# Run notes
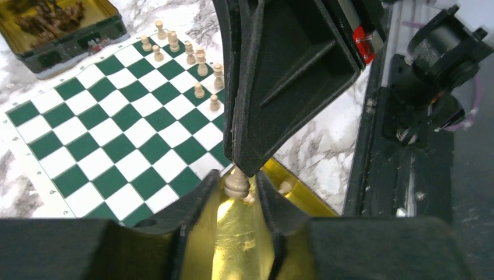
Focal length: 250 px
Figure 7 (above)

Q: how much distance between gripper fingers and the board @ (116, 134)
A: 301 mm
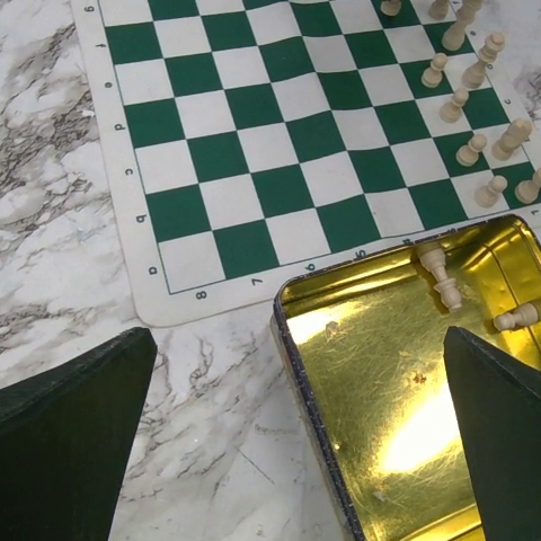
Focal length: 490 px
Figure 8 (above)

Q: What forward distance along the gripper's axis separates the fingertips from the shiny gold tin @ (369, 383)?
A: 66 mm
